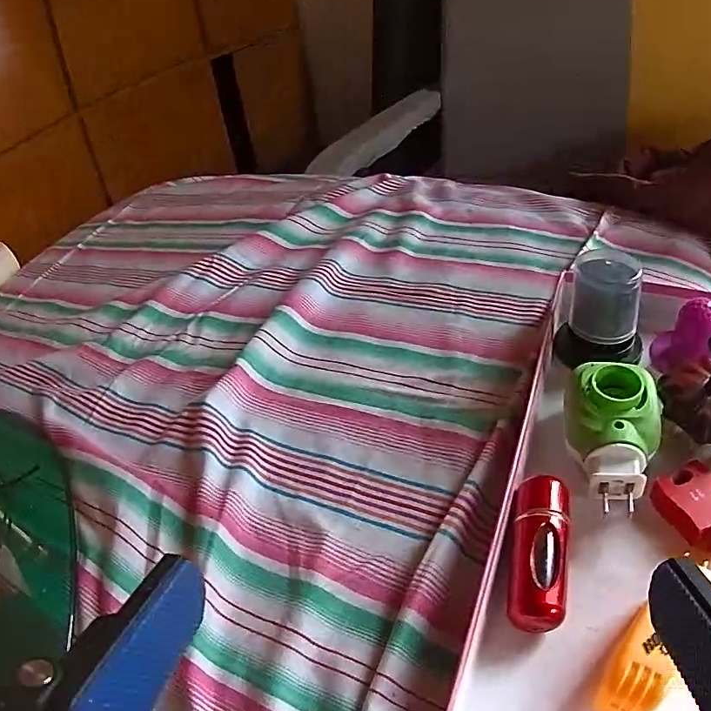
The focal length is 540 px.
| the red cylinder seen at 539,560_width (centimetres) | 2.5 |
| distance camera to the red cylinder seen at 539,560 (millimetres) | 216 |
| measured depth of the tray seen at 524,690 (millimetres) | 197 |
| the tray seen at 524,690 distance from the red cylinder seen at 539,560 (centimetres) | 5.7 |
